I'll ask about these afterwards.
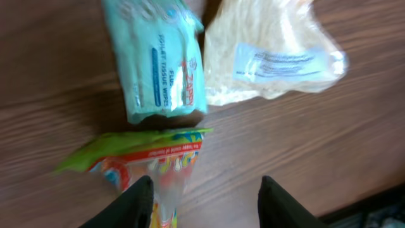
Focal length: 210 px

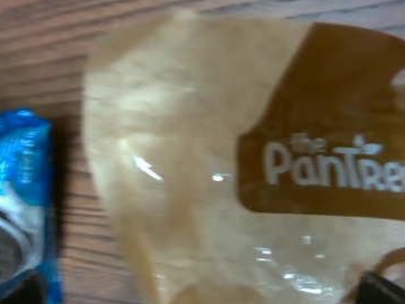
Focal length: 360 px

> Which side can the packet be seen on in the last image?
Right
